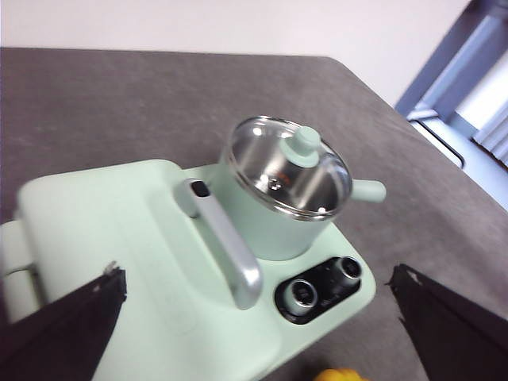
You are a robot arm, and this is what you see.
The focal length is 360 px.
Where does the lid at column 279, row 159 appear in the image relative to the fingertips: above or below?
The lid at column 279, row 159 appears above the fingertips in the image.
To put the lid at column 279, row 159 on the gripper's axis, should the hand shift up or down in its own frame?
For pointing at the lid at column 279, row 159, the required vertical shift in the gripper's frame is down.
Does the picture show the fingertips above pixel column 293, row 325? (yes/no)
Yes.
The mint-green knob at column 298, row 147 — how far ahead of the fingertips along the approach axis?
Along the tool axis, the mint-green knob at column 298, row 147 sits beyond the tool tip by 27.7 centimeters.
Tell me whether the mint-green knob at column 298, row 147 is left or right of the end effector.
In this image, the mint-green knob at column 298, row 147 sits on the gripper's right.
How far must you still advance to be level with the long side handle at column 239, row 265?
Measured along the approach axis, the fingertips are short of the long side handle at column 239, row 265 by 17.1 centimeters.
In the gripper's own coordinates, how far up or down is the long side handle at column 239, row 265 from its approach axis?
The up/down offset of the long side handle at column 239, row 265 from the tool axis, in the tool frame, is 10.3 centimeters down.
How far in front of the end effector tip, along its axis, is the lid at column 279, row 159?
The gripper's remaining advance to be level with the lid at column 279, row 159 is 28.5 centimeters.
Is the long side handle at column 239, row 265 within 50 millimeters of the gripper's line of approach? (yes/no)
No
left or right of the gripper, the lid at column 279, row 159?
To reach the lid at column 279, row 159, the hand has to go right.
